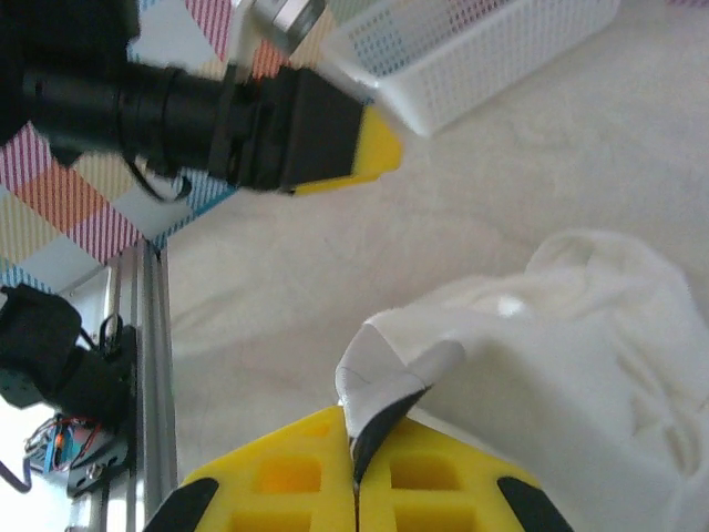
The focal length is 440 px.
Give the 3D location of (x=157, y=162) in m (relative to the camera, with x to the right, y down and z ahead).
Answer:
(-0.107, -0.059, 0.241)

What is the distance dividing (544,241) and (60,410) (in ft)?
1.557

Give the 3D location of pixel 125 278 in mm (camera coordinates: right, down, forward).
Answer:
(-330, 17, 640)

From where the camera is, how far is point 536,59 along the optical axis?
0.505 m

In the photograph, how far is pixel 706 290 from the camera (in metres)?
0.281

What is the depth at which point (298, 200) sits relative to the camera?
574 mm

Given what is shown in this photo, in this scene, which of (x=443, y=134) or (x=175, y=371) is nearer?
(x=175, y=371)

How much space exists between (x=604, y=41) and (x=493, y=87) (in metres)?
0.143

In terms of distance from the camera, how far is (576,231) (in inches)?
13.94

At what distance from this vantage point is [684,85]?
408 millimetres

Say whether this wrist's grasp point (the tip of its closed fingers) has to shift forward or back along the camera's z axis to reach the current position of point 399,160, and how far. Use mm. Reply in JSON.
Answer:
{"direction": "forward", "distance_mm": 137}

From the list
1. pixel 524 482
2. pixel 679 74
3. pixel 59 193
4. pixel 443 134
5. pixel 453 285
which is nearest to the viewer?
pixel 524 482

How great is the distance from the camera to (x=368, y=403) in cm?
7.9

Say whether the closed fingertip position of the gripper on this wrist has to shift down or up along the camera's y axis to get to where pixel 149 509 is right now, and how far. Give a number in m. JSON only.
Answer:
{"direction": "down", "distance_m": 0.164}

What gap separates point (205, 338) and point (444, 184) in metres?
0.306

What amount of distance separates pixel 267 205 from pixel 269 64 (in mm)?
213

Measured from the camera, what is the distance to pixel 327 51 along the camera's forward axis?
1.913 feet

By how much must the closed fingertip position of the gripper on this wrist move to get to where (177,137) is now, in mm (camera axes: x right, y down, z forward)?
(-93, -104, 137)

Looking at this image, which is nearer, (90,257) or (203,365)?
(203,365)

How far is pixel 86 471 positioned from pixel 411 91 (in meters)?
0.490

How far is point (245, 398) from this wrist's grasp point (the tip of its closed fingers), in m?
0.323

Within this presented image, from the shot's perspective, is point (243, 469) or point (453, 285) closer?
point (243, 469)

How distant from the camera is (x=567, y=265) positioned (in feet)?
1.092

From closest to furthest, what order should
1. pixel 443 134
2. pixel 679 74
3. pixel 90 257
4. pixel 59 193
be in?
pixel 679 74 → pixel 443 134 → pixel 59 193 → pixel 90 257

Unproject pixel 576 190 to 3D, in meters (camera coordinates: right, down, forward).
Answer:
(0.201, -0.069, 0.383)

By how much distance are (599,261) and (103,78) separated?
33.5 centimetres

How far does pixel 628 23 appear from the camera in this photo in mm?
510
